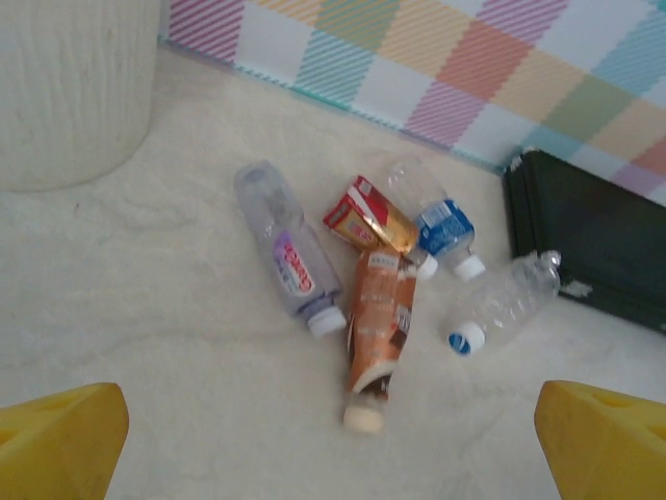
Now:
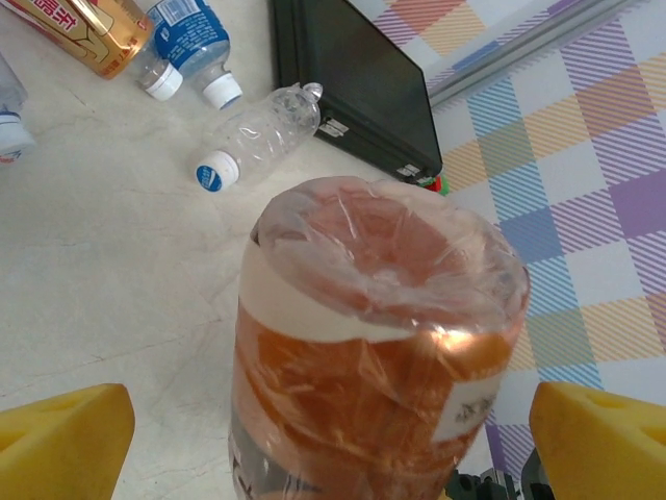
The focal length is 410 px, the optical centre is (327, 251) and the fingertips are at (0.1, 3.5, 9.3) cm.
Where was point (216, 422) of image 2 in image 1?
out of view
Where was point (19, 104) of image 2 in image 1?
[338, 298]
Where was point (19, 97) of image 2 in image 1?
[339, 293]
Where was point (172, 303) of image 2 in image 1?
[428, 453]
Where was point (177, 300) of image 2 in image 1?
[432, 450]
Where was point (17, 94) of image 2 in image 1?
[339, 292]
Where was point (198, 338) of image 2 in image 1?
[449, 489]
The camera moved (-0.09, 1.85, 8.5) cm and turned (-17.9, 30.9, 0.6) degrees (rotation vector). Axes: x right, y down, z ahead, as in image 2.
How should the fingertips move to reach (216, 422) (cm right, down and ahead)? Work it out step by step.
Same point in image 1: out of view, so can't triangulate
Depth: about 31.7 cm
Right of the camera = (x - centre x) * depth / focal length = (216 - 327) * 31.7 / 410 = -8.6 cm
Down from the camera = (y - centre y) * depth / focal length = (422 - 251) * 31.7 / 410 = 13.2 cm
Offset = (right, down, depth) - fingertips = (-8.6, 13.2, 31.7) - (0.1, 3.5, 9.3) = (-8.7, 9.7, 22.4) cm
Would closing now pinch that exact spot? no
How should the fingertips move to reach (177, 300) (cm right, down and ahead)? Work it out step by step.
Same point in image 1: (432, 450)
Lens distortion: small, but the point shifts too little to triangulate reliably
Depth: about 32.1 cm
Right of the camera = (x - centre x) * depth / focal length = (177 - 327) * 32.1 / 410 = -11.7 cm
Down from the camera = (y - centre y) * depth / focal length = (300 - 251) * 32.1 / 410 = 3.8 cm
Offset = (right, down, depth) - fingertips = (-11.7, 3.8, 32.1) - (0.1, 3.5, 9.3) = (-11.8, 0.3, 22.8) cm
Would closing now pinch that exact spot? no
